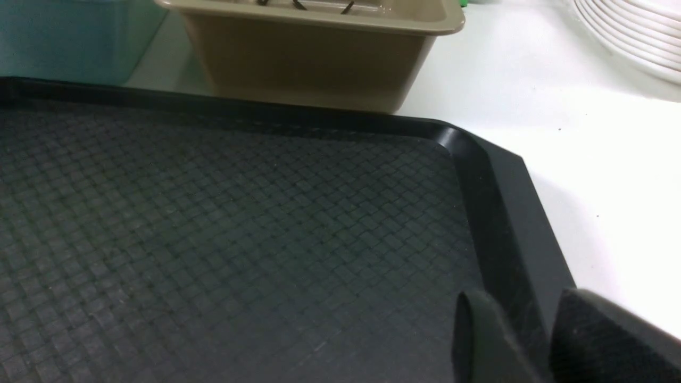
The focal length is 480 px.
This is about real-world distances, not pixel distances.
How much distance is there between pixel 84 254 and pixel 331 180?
6.24 inches

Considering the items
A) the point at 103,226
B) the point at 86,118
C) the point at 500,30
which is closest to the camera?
the point at 103,226

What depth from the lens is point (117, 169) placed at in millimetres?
326

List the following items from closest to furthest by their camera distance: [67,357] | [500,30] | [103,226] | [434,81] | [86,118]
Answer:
1. [67,357]
2. [103,226]
3. [86,118]
4. [434,81]
5. [500,30]

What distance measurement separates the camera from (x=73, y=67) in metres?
0.389

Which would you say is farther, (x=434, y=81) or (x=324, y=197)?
(x=434, y=81)

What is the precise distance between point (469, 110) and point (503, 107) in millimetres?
35

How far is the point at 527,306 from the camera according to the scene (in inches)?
9.74

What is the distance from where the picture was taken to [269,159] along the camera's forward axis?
35.1cm

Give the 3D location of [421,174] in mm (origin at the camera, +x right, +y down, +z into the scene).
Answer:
(52, -19, 356)

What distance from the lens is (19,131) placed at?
1.137 ft

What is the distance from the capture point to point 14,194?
0.299 metres

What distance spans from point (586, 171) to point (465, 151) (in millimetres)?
106

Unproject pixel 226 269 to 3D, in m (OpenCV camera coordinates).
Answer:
(-0.070, 0.039, 0.272)

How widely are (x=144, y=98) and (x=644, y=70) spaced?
51.1 cm

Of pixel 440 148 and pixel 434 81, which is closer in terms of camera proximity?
pixel 440 148

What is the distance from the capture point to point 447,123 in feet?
1.285

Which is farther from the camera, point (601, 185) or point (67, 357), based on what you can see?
point (601, 185)

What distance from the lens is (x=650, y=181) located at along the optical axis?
38.9 centimetres

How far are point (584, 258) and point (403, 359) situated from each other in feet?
0.508

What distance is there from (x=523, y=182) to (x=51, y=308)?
28.3 centimetres

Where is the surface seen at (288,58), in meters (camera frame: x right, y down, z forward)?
(-0.048, -0.110, 0.374)

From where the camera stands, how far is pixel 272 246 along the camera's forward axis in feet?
0.948
